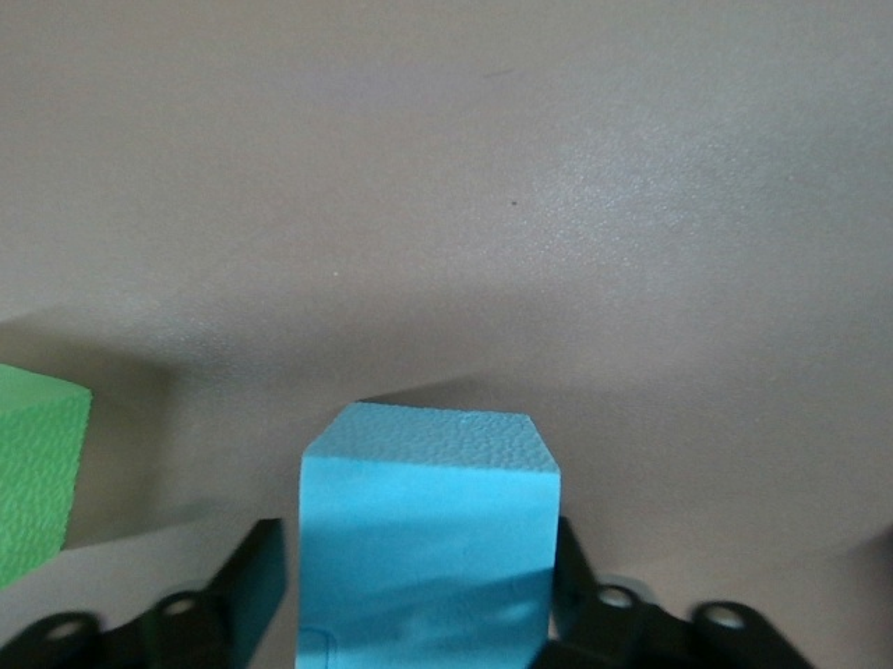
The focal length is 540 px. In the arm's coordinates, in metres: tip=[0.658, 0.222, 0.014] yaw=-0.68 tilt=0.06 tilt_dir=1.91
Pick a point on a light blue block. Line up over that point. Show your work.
Light blue block: at (429, 505)
Spot straight below the gripper: (414, 533)
Gap right in the picture: about 0.008 m
Gap up in the picture: about 0.025 m
Picture right, in the arm's axes = (cos(yaw), sin(yaw)) = (cos(-0.68), sin(-0.68)) = (0.778, -0.629)
Picture up, in the arm's axes = (-sin(yaw), cos(yaw)) = (0.629, 0.778)
Move = gap right * picture right + gap up * picture up = 0.008 * (0.778, -0.629) + 0.025 * (0.629, 0.778) = (0.022, 0.014) m
Goal = tip + move = (0.658, 0.222) + (0.022, 0.014) = (0.680, 0.236) m
Distance to move = sqrt(0.022^2 + 0.014^2) = 0.026 m
Already lined up (within 0.02 m)? 0.026 >= 0.02, so no
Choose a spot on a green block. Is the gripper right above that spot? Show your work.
Green block: at (45, 410)
Spot straight below the gripper: (414, 533)
Gap right in the picture: about -0.115 m
Gap up in the picture: about 0.037 m
Picture right, in the arm's axes = (cos(yaw), sin(yaw)) = (cos(-0.68), sin(-0.68)) = (0.778, -0.629)
Picture up, in the arm's axes = (-sin(yaw), cos(yaw)) = (0.629, 0.778)
Move = gap right * picture right + gap up * picture up = -0.115 * (0.778, -0.629) + 0.037 * (0.629, 0.778) = (-0.066, 0.101) m
Goal = tip + move = (0.658, 0.222) + (-0.066, 0.101) = (0.592, 0.323) m
Distance to move = sqrt((-0.066)^2 + 0.101^2) = 0.121 m
Lined up (within 0.02 m)? 0.121 >= 0.02, so no
